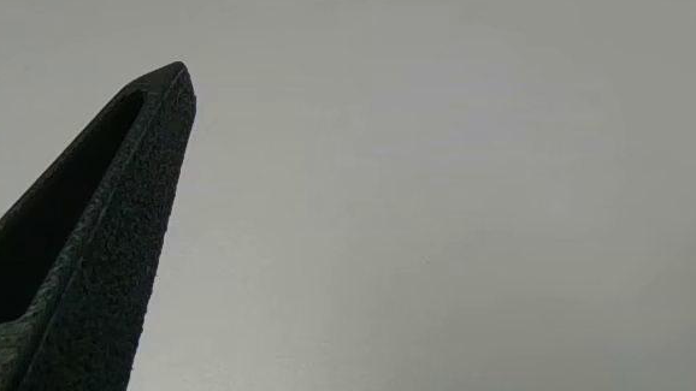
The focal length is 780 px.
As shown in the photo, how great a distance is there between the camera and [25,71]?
351 mm

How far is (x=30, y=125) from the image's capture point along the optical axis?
326mm

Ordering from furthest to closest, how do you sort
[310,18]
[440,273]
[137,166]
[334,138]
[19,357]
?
1. [310,18]
2. [334,138]
3. [440,273]
4. [137,166]
5. [19,357]

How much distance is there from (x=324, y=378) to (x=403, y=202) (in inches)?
2.77

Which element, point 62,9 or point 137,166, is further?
point 62,9

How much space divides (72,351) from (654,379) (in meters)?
0.185

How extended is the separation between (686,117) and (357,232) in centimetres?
13.8

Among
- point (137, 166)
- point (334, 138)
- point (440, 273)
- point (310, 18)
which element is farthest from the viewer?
point (310, 18)

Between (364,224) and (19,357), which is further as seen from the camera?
(364,224)

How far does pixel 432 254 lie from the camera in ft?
0.862

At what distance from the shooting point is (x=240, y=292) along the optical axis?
262mm

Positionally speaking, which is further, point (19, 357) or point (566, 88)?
point (566, 88)

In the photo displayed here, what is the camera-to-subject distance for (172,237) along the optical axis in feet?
0.912

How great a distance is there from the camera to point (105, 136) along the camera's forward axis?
0.337ft

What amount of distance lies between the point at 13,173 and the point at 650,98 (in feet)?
0.816

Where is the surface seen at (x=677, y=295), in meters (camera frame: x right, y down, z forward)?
(0.105, 0.032, 0.241)

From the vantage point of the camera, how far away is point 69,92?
339 millimetres

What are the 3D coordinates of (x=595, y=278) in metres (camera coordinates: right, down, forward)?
(0.081, 0.027, 0.248)

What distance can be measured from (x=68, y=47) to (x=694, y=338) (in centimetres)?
28.7

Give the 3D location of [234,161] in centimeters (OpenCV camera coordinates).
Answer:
(-4.2, -1.3, 30.1)

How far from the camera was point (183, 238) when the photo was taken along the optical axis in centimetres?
27.9

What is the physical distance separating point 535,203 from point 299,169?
8.8cm

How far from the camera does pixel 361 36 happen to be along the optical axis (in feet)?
1.133
